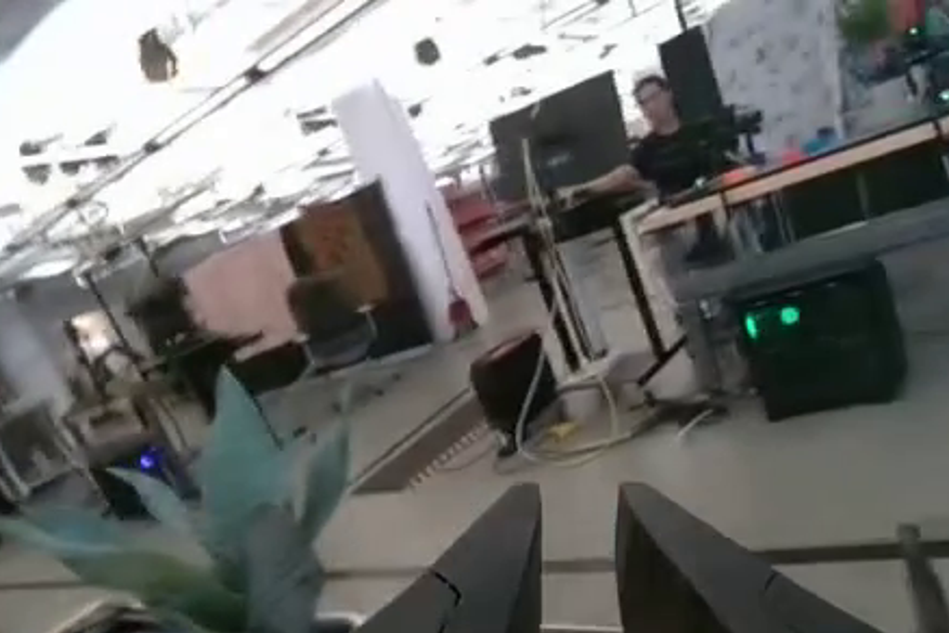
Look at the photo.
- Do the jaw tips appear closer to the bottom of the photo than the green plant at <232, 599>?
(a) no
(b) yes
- (a) no
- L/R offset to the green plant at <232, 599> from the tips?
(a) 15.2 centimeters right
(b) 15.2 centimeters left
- (b) 15.2 centimeters left
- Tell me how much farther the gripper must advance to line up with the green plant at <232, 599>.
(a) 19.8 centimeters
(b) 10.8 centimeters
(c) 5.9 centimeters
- (a) 19.8 centimeters
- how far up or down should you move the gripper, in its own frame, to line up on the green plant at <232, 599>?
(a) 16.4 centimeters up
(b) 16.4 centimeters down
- (b) 16.4 centimeters down
